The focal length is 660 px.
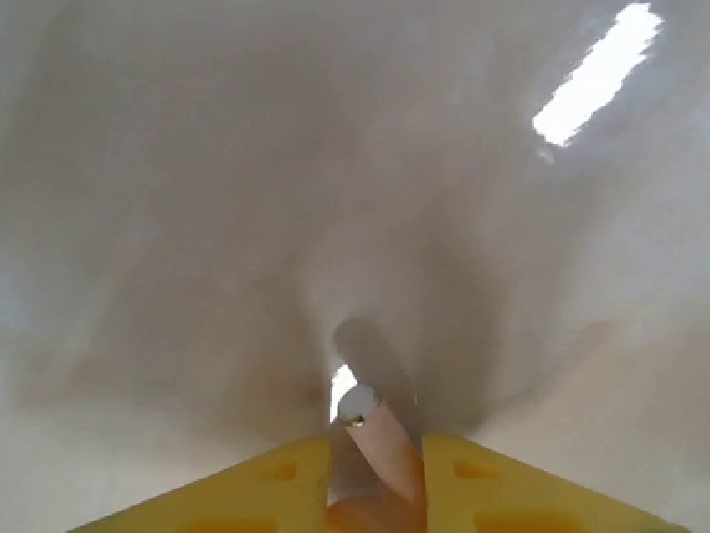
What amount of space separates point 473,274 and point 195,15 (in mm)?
44

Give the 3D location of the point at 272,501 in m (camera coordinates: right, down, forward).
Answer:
(-0.009, 0.026, 0.074)

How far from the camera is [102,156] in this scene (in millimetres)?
73

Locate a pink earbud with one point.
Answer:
(377, 523)

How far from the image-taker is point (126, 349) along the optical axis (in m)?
0.09

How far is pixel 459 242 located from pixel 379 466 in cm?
3.5

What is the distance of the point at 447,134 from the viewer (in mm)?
73

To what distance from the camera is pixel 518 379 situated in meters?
0.09

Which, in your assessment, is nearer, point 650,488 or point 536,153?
point 536,153

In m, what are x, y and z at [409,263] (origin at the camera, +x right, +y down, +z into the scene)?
(0.007, 0.000, 0.082)

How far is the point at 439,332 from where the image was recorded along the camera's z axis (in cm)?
8.8

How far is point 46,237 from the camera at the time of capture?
78 millimetres

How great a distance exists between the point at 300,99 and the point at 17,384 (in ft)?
0.18

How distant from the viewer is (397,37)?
0.07 meters

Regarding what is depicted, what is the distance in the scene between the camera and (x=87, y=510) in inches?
4.06

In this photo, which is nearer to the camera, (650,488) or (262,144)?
(262,144)

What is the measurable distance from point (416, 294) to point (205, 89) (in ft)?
0.12
